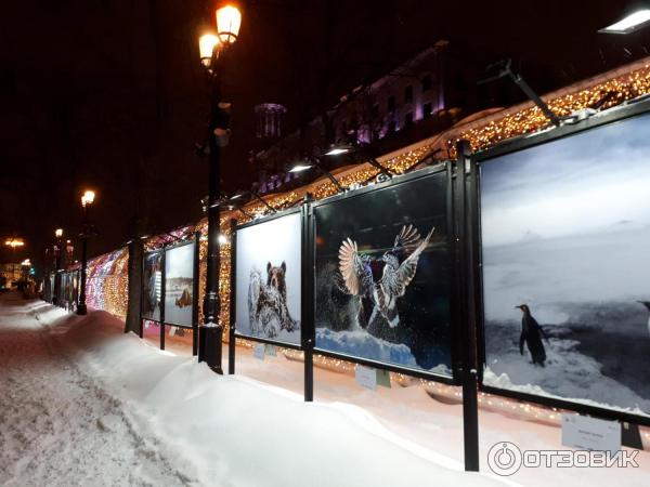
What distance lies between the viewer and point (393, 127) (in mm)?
57938

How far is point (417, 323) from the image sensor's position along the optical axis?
174 inches

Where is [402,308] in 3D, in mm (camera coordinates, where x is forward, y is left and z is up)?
(4621, -765, -648)

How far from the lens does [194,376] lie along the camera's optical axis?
7160 mm

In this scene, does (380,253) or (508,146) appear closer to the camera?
(508,146)

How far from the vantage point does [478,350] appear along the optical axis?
12.5 ft

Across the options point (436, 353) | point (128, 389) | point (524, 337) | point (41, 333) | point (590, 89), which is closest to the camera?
point (524, 337)

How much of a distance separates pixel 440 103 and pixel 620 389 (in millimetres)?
51775

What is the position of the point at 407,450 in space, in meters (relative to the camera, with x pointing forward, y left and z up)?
(4.03, -0.71, -1.79)

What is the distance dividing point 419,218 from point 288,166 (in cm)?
245

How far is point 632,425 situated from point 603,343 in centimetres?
53

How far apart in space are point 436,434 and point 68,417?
198 inches

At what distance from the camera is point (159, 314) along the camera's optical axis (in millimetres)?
11484

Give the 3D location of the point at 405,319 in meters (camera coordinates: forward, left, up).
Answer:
(4.57, -0.79, -0.75)

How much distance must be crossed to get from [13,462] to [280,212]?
4252 mm

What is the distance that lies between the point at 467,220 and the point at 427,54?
5095 cm

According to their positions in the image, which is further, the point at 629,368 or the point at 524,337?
the point at 524,337

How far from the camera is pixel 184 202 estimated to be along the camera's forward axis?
963 inches

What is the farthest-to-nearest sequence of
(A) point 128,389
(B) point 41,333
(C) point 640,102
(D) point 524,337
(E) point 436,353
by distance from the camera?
(B) point 41,333 → (A) point 128,389 → (E) point 436,353 → (D) point 524,337 → (C) point 640,102

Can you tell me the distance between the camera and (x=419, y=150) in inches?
277

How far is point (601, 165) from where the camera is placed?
3.12m

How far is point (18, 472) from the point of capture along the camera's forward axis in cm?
461

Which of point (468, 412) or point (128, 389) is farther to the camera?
point (128, 389)
